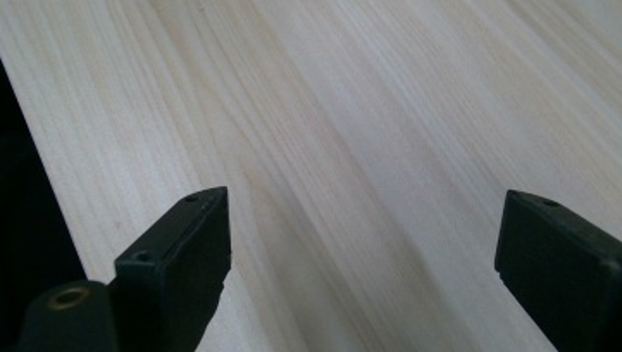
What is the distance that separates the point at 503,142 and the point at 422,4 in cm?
7.1

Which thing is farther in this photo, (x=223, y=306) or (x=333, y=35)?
(x=333, y=35)

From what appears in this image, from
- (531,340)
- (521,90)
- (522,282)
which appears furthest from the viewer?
(521,90)

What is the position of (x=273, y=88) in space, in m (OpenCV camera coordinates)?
(-0.015, -0.036, 0.156)

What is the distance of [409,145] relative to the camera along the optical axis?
0.15m

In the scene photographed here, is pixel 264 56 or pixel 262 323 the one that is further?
pixel 264 56

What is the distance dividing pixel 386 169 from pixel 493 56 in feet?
0.23

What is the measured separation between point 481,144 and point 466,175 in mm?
15

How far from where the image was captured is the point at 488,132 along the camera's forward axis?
0.478ft

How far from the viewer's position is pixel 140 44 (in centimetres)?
16.5

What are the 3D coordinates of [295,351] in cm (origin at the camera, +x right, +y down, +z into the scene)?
(-0.5, 6.0, 12.7)

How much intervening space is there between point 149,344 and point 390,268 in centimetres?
8.7

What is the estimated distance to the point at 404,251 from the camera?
5.29 inches

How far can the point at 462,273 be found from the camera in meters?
0.13

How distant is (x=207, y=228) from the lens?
8.3 cm

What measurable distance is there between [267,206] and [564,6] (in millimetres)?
156

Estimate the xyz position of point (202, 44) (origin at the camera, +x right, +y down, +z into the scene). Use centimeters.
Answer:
(-4.7, -5.7, 16.4)

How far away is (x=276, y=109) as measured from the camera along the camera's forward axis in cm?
15.3

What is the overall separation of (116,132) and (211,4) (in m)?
0.07

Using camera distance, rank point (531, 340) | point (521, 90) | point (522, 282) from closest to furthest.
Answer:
point (522, 282) → point (531, 340) → point (521, 90)

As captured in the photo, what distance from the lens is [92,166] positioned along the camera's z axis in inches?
5.92

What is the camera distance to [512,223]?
9.0cm

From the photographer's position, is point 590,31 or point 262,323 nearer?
point 262,323
